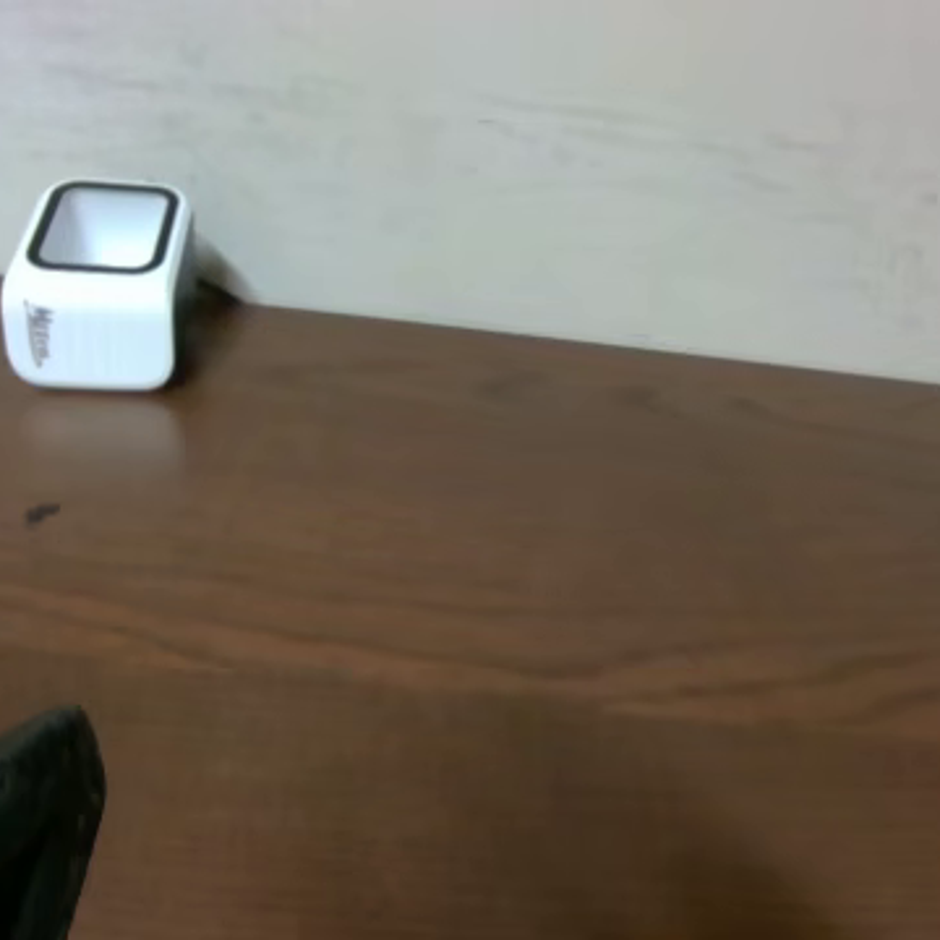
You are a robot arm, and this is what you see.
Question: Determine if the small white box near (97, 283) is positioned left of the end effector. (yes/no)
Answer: yes

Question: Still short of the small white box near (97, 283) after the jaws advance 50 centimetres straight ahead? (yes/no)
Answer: no

